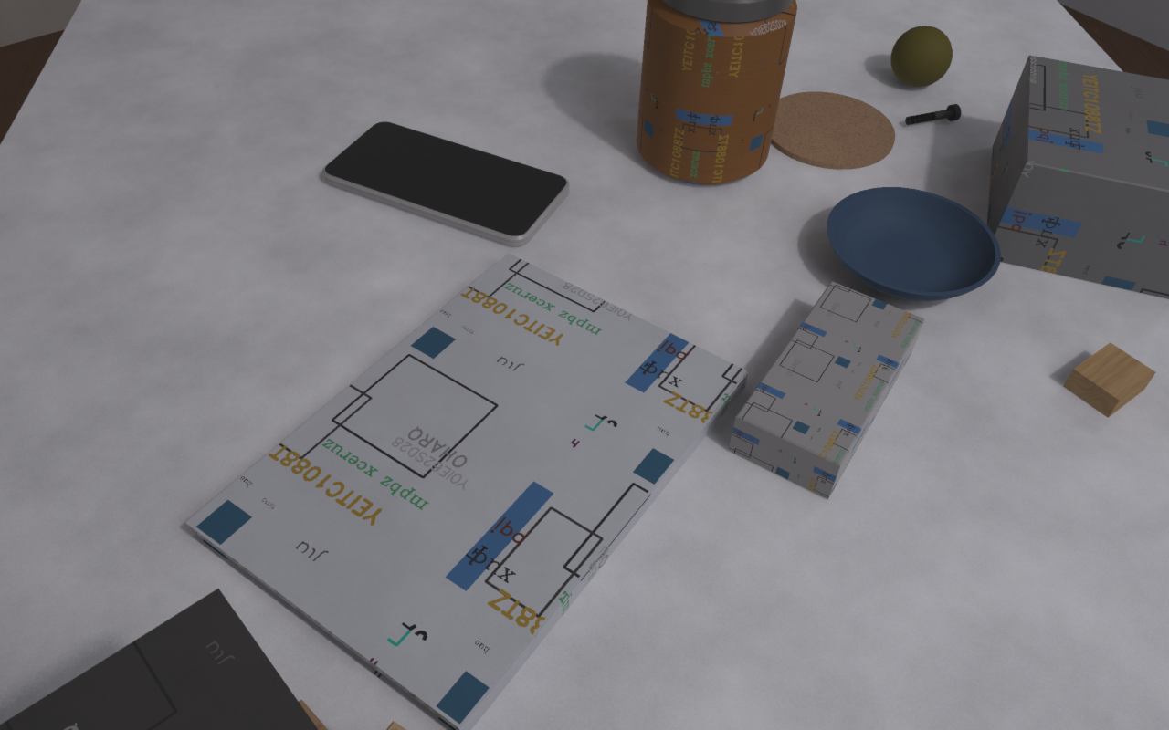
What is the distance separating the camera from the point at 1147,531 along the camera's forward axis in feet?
1.454

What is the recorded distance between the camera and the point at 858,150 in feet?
2.114

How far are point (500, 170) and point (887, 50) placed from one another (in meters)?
0.344

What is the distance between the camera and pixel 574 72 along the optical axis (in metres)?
0.711

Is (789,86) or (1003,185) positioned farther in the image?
(789,86)

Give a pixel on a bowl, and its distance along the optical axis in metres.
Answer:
[912, 244], 0.577 metres

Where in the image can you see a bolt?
(948, 113)

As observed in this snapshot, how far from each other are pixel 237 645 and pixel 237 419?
26.5cm

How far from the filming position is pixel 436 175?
1.981 ft

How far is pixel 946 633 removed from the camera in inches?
15.93

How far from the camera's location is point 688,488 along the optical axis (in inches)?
17.82

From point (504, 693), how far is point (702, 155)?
1.163 ft

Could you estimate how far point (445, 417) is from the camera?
0.462 metres

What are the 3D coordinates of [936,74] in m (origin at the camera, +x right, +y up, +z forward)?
(0.254, 0.210, 0.687)

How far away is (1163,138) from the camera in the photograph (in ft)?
1.789

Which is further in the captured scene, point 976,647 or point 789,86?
point 789,86

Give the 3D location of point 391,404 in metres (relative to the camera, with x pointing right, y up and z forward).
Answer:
(-0.095, -0.019, 0.467)

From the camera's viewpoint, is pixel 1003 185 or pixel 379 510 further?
pixel 1003 185

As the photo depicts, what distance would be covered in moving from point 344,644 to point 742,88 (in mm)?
379
